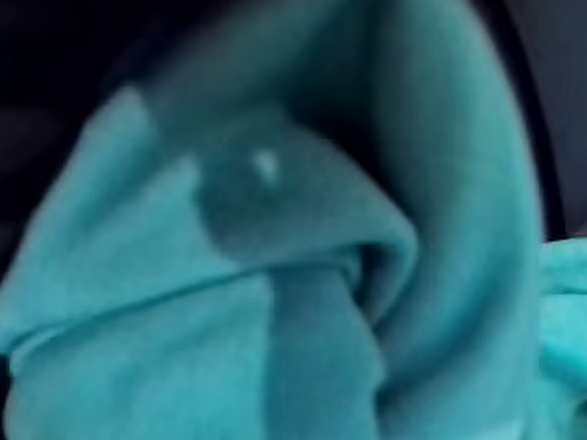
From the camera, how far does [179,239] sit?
0.059m

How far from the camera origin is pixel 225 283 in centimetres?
6.3

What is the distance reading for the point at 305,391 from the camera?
60 millimetres

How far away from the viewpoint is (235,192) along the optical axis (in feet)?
0.200

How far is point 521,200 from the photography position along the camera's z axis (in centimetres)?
7.0

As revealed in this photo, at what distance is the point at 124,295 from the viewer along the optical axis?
0.059 metres

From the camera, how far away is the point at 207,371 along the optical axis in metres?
0.059

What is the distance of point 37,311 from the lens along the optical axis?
5.8cm

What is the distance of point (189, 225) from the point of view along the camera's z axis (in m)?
0.059
